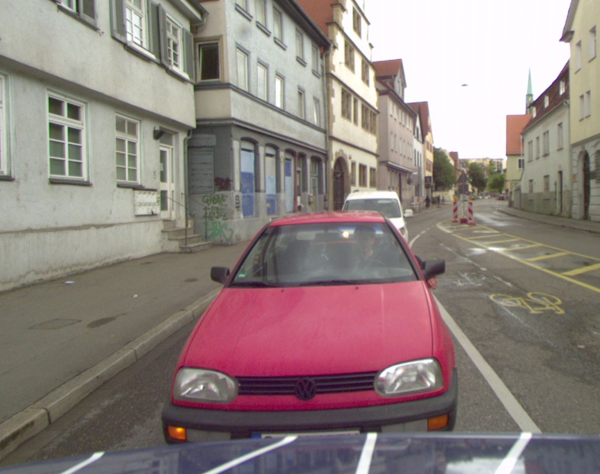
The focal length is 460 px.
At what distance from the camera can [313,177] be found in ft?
74.3

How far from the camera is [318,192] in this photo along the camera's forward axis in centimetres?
2343

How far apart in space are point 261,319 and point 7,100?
7.03 metres

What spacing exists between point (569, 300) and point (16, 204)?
29.3 feet

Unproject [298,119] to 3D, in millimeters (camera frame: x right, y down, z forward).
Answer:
(102, -5150, 19861)

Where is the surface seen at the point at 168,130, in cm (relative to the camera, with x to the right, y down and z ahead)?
(-346, -297, 1317)

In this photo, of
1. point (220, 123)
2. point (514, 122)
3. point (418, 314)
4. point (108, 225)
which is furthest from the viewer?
point (514, 122)

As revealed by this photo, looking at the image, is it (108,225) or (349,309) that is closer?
(349,309)

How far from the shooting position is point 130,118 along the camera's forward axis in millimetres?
11343

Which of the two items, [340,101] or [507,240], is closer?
[507,240]

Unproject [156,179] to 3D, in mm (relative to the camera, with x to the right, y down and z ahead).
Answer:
(-3574, -1523, 12539)

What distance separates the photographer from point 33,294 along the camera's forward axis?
8380 millimetres

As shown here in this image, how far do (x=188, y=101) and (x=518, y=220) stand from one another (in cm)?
2187

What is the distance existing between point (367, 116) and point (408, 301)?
29.4m

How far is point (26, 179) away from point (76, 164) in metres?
1.45

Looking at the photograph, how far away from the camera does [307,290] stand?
4402mm

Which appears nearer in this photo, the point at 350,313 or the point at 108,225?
the point at 350,313

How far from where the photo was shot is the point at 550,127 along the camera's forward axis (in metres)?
29.4

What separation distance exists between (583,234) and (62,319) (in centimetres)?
1821

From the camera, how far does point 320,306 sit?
3183mm

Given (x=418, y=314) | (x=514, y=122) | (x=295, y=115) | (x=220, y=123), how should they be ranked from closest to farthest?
(x=418, y=314) → (x=220, y=123) → (x=295, y=115) → (x=514, y=122)

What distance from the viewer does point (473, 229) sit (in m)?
20.6

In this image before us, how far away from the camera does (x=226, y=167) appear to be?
14.6 m
